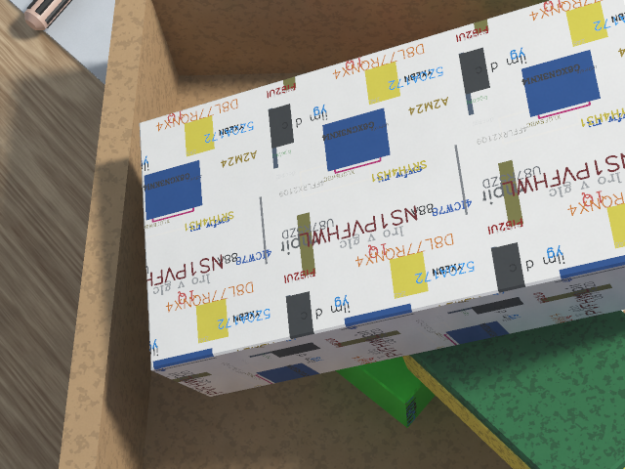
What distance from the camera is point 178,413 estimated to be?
0.528m

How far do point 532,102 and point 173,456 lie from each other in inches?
8.75

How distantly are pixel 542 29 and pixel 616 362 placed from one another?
0.398ft

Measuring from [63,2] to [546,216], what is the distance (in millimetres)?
323

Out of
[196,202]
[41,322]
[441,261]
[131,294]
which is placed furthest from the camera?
[41,322]

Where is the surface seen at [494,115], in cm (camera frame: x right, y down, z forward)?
(6.3, -4.1, 41.8)

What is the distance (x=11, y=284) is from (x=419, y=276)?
238 millimetres

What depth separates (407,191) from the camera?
42.2cm

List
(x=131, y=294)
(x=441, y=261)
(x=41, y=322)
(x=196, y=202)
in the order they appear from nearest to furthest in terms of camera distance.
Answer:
(x=441, y=261) < (x=196, y=202) < (x=131, y=294) < (x=41, y=322)

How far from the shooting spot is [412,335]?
1.417 ft

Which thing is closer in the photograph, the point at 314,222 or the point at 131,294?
the point at 314,222

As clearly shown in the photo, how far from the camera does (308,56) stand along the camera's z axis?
583mm

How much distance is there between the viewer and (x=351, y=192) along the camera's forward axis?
0.430 m

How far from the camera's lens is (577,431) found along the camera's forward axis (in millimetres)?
420

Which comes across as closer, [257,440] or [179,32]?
[257,440]

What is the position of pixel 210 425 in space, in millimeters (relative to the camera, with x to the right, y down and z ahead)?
(-44, 83, 524)

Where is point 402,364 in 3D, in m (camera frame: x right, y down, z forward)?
(0.037, 0.053, 0.490)

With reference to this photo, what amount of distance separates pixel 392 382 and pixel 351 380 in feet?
0.123

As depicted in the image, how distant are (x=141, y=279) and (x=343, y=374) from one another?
9.6 cm

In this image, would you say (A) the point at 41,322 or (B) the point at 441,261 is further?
(A) the point at 41,322

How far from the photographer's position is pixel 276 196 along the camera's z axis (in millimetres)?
442

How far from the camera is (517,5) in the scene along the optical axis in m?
0.541

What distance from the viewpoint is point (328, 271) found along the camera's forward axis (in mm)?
424
